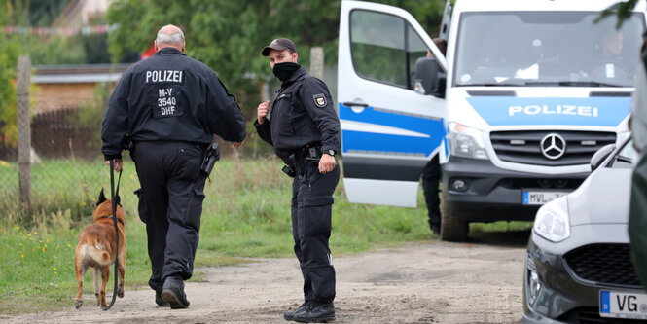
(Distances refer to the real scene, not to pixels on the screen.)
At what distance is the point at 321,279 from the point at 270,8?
4078 centimetres

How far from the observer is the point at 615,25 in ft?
29.7

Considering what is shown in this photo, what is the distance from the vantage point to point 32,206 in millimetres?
23406

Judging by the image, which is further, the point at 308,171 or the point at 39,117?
the point at 39,117

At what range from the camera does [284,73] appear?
1297 cm

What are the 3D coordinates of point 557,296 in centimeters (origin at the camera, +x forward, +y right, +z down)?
(995, 115, 66)

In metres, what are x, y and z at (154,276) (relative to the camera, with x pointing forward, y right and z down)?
(14.06, -1.18, 0.80)

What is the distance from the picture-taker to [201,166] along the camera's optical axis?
13695 millimetres

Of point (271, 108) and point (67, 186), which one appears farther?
point (67, 186)

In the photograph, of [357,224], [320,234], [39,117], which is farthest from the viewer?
[39,117]

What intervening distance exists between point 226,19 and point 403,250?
98.6 ft

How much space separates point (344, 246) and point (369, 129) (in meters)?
1.51

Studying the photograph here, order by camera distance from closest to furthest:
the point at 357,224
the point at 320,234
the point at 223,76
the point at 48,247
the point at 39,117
the point at 320,234, the point at 48,247, the point at 357,224, the point at 39,117, the point at 223,76

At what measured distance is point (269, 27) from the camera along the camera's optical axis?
52.0m

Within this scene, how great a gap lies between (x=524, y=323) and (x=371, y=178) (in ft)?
36.1

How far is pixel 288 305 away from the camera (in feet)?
44.6

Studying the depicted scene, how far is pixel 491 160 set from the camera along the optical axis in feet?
64.6

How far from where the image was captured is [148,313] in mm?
13008

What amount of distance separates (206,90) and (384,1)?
35753 millimetres

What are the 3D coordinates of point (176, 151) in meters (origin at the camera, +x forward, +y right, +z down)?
(13.36, -0.97, -0.07)

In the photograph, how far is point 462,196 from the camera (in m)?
20.0

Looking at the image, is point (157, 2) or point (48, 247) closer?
point (48, 247)

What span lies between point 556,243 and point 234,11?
42822mm
